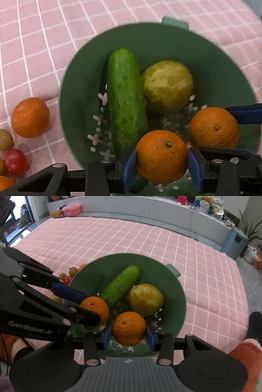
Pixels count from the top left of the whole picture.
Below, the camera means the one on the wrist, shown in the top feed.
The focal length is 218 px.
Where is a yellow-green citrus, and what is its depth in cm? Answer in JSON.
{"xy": [167, 87], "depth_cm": 22.7}
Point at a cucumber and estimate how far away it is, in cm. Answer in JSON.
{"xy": [125, 104], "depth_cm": 20.3}
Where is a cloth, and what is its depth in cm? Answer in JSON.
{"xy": [46, 2], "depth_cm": 32.7}
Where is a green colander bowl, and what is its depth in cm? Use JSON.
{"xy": [75, 92], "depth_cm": 19.8}
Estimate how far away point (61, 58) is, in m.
0.28
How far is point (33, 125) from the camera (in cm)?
19.5
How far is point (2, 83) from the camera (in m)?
0.24
